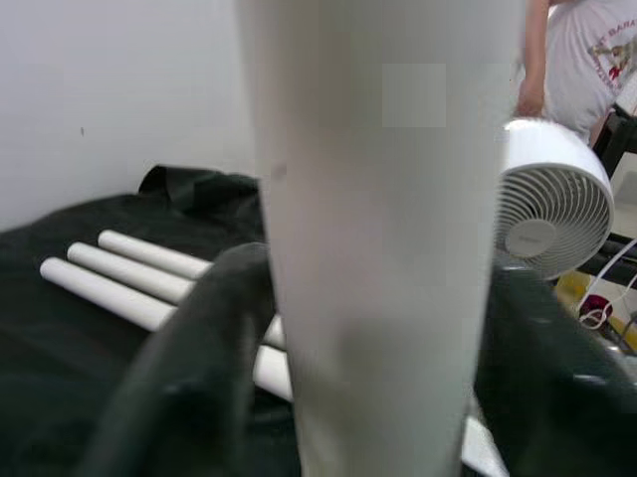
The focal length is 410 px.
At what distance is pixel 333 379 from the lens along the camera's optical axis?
2.65 inches

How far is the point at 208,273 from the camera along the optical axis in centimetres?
7.6

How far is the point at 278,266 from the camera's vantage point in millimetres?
65

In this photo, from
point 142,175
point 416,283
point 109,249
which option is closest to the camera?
point 416,283

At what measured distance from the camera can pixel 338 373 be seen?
67 millimetres

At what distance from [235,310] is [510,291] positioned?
46 mm

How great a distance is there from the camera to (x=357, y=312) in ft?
0.199

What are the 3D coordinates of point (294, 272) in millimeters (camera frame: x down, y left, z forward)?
(5, 5, 63)

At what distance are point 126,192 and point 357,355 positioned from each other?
74.8 centimetres

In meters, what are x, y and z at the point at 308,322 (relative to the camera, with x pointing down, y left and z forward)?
(0.014, 0.003, 0.065)

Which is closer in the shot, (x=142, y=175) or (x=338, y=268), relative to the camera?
(x=338, y=268)

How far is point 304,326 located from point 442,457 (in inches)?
1.37

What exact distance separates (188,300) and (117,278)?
483mm

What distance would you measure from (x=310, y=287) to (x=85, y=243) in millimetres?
627

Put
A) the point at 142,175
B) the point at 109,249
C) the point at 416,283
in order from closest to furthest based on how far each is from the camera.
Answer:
1. the point at 416,283
2. the point at 109,249
3. the point at 142,175

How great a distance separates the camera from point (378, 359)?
0.064m

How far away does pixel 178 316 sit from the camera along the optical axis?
6.6 cm

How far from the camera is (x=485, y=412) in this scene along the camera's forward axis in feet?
0.217

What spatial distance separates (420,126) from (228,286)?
0.138 feet

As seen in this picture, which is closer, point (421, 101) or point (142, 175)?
point (421, 101)

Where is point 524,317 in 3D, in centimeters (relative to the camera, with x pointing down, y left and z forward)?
(1.2, -3.1, 6.2)

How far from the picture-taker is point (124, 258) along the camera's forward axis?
0.516 metres
